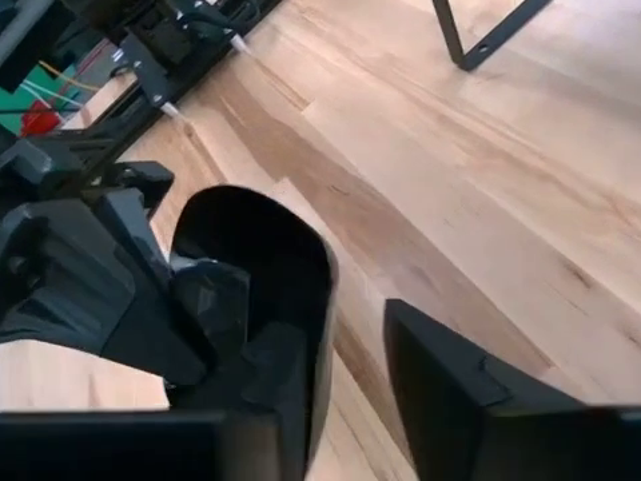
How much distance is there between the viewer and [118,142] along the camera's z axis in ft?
1.632

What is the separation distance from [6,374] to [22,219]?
1.343ft

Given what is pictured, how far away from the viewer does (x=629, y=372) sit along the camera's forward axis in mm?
195

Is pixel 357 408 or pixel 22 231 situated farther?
pixel 357 408

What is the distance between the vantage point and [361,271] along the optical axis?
28.4cm

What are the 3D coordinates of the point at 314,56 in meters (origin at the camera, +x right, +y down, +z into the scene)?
(-0.006, -0.174, 0.411)

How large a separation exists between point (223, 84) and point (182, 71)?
57mm

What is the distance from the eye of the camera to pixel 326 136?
0.355 m

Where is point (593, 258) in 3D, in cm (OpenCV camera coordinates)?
(14.0, 0.9, 22.3)

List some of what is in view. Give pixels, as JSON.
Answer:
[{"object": "little black plate", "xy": [258, 261]}]

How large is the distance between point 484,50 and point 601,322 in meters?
0.209

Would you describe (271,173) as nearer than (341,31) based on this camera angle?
Yes

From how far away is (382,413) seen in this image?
0.781 feet

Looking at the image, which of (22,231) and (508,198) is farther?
(508,198)

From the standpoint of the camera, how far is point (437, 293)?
0.832ft

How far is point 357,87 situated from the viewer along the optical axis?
0.364 metres

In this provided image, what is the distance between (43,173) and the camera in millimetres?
145

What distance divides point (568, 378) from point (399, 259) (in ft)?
0.361
